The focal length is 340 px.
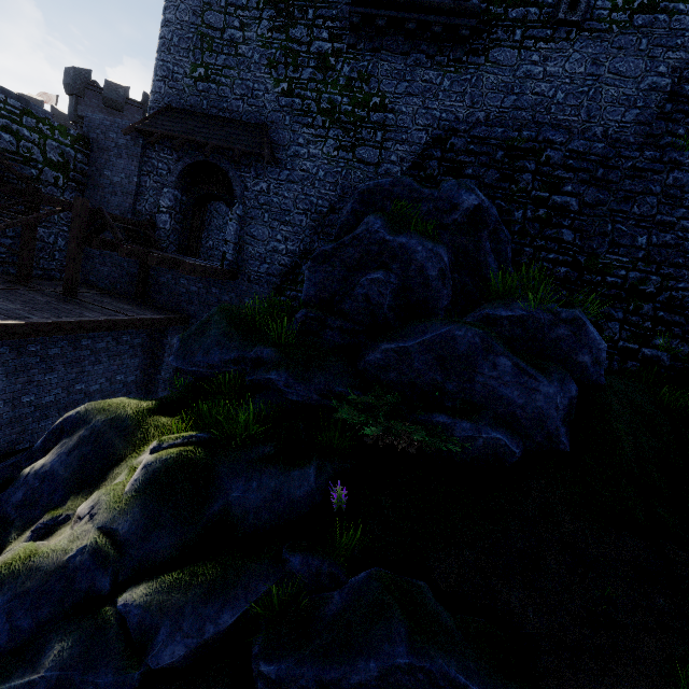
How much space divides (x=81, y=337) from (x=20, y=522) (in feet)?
19.7

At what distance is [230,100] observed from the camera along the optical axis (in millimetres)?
13070

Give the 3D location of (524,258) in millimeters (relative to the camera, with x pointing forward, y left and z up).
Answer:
(10477, -5484, 2603)

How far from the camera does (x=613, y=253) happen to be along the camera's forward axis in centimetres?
1020

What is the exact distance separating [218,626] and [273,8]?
17.8 metres

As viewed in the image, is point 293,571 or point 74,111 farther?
point 74,111

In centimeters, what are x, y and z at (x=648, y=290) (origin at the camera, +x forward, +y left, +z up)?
(984, -869, 155)

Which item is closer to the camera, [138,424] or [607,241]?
[138,424]

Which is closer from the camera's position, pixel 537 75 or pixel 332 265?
pixel 332 265

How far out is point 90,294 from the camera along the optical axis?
44.2ft

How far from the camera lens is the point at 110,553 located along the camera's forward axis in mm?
5219

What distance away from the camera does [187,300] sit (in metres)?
14.3

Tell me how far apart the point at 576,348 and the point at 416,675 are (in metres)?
6.80

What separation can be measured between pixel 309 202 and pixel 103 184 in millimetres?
9188

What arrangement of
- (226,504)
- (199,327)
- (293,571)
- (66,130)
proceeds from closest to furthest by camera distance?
(293,571) < (226,504) < (199,327) < (66,130)

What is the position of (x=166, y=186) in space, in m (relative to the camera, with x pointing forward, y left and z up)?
(13.90, 7.19, 6.36)

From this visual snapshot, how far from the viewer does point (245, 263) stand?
13.6m

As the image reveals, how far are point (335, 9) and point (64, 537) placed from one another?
16.5 meters

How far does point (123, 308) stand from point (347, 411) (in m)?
10.3

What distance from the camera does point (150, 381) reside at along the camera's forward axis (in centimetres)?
1411

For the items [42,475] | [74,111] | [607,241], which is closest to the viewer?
[42,475]

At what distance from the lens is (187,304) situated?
14.3 metres

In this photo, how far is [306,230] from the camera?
1294cm
